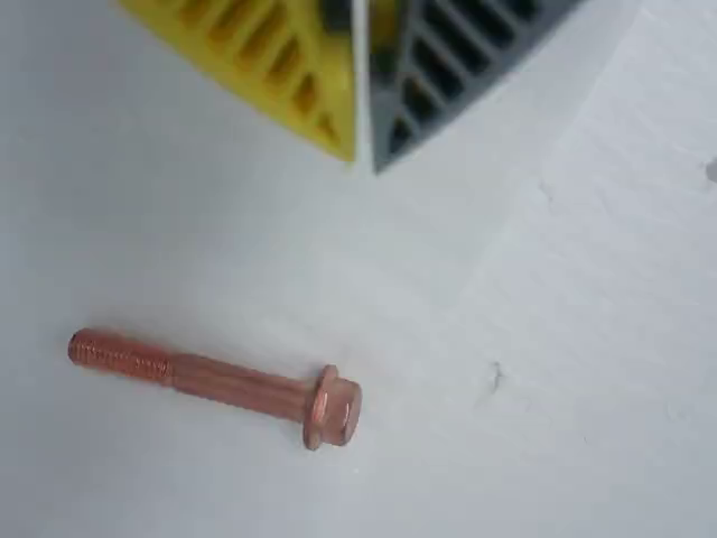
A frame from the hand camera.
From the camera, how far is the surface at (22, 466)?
It's 208 mm away.
